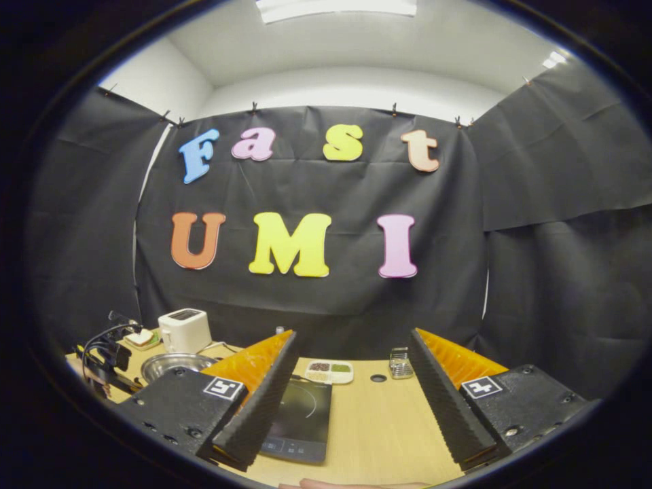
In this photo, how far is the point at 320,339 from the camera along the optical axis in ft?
2.896

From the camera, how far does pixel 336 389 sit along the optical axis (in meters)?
0.520

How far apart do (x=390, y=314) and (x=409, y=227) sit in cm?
44.0

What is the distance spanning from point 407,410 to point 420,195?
38.11 inches

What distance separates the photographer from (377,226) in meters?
0.940

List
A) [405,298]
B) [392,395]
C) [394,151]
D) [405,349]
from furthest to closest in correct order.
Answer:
1. [394,151]
2. [405,298]
3. [405,349]
4. [392,395]

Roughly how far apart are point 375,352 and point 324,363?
0.910 feet

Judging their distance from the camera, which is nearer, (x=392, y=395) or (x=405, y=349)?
(x=392, y=395)

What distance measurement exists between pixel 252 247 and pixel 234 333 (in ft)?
1.552

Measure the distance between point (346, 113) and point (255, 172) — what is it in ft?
2.139

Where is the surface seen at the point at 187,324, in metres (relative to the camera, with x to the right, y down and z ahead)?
(-0.526, 0.327, 0.634)

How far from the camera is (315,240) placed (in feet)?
3.157

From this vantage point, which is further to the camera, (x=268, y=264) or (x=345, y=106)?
(x=345, y=106)

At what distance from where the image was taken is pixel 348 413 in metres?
0.389

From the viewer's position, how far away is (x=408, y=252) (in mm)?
893

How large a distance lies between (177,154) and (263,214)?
0.828m

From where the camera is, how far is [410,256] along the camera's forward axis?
890 millimetres

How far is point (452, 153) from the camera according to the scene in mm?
918

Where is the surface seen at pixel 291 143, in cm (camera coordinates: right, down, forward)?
(-19.7, -61.3, 105.0)

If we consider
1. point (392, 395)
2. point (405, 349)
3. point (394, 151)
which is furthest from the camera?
point (394, 151)

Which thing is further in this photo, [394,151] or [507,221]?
[394,151]

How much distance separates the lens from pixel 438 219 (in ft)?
2.953

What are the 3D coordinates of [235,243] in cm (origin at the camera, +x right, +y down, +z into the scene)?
(-43.2, -0.7, 97.3)
